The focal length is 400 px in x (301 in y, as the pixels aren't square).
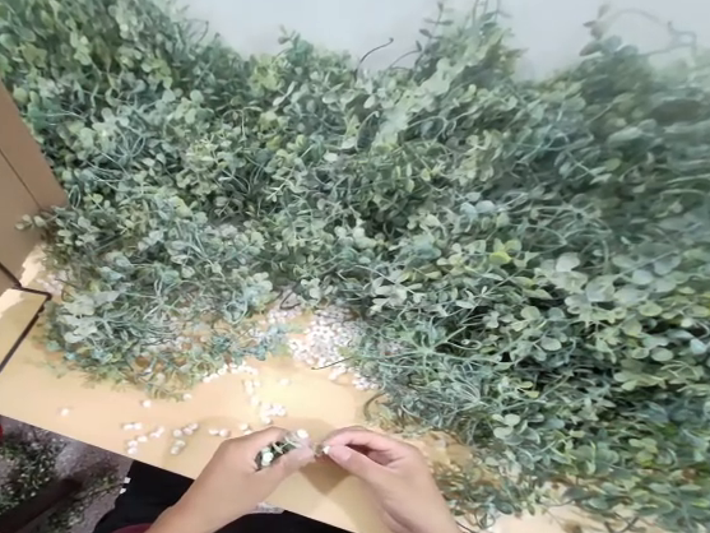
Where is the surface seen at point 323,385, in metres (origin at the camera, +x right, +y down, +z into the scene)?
(-0.032, 0.175, 0.434)

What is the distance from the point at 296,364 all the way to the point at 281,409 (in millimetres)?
73

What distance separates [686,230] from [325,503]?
17.34 inches

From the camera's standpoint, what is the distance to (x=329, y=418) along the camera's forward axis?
405 mm

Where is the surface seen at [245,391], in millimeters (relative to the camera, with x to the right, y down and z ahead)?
(-114, 176, 398)

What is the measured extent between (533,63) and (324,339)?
17.83 inches

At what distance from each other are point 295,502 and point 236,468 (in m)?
0.099

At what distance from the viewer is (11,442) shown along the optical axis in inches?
31.25

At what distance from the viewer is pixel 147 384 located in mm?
365

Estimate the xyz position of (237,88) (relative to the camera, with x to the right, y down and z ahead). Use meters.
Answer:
(-0.148, -0.276, 0.543)

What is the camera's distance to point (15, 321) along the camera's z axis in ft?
1.232

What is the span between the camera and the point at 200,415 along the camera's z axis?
0.363 m

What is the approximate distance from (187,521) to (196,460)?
0.257ft

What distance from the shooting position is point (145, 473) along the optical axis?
429 millimetres

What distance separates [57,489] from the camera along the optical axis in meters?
0.728

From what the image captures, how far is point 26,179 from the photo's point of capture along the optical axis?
0.387 metres

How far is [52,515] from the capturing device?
683mm
